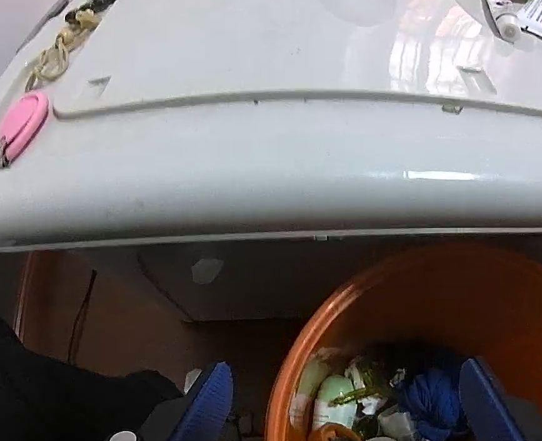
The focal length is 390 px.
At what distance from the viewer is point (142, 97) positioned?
0.647ft

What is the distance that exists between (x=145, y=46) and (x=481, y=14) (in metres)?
0.254

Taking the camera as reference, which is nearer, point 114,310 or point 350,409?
point 350,409

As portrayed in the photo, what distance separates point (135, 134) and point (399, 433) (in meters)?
0.363

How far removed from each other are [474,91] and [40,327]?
0.622 metres

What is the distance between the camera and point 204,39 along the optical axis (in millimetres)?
225

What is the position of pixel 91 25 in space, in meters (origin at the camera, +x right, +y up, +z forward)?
(-0.148, 0.155, 0.254)

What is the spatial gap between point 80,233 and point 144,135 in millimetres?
56

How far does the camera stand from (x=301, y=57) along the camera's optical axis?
20.9cm

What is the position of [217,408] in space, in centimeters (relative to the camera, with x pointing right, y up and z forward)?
(-1.7, -5.1, 9.7)

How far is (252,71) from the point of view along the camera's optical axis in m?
0.202

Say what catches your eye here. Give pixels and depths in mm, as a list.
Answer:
- white table [346,192]: 158 mm
- blue wad [432,395]: 321 mm

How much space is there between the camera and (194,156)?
172 millimetres

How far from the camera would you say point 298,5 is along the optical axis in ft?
0.808

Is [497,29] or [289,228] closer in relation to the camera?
[289,228]

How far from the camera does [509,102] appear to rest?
0.187 m

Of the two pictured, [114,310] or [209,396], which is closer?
[209,396]

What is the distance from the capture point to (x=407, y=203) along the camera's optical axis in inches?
6.18
